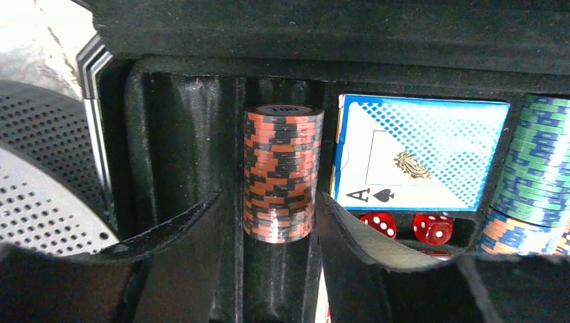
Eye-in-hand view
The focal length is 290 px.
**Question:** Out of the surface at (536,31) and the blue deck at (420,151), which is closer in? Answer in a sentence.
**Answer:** The surface at (536,31) and the blue deck at (420,151) differ in depth, and the closer of them is the surface at (536,31).

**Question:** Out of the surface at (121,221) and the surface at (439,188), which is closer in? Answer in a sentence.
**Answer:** The surface at (121,221) and the surface at (439,188) differ in depth, and the closer of them is the surface at (121,221).

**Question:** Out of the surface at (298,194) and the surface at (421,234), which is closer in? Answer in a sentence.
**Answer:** The surface at (298,194) and the surface at (421,234) differ in depth, and the closer of them is the surface at (298,194).

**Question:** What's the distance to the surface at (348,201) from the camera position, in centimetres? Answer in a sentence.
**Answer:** The surface at (348,201) has a depth from the camera of 16.5 cm.

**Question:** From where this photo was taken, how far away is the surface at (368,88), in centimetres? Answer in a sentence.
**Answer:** Relative to the camera, the surface at (368,88) sits at a depth of 14.6 cm.

